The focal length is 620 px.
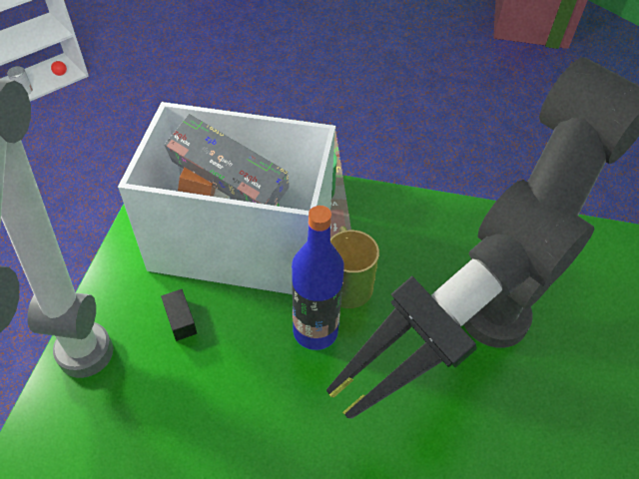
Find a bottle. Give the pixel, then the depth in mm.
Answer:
[317,284], 870 mm

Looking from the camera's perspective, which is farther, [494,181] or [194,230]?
[494,181]

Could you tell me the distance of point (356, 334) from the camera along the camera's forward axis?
1.038 metres

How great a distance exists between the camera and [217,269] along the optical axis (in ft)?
3.485

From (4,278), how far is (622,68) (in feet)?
10.280

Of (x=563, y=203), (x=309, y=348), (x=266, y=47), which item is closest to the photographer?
(x=563, y=203)

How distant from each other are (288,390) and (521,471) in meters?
0.366

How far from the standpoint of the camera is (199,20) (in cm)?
318.8

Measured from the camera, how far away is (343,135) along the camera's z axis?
267.7 centimetres

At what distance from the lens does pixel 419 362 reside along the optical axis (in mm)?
688

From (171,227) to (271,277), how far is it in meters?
0.188

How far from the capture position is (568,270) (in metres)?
1.130

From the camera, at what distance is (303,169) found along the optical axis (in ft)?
3.640

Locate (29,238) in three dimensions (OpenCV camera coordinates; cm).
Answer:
(-35.9, -0.2, 76.5)

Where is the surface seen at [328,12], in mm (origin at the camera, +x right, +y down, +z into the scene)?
(50, -1198, 3261)

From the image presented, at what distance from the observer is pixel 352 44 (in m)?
3.090

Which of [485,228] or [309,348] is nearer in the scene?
[485,228]

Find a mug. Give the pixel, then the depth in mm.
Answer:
(356, 258), 1093 mm

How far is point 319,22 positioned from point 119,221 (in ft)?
7.647
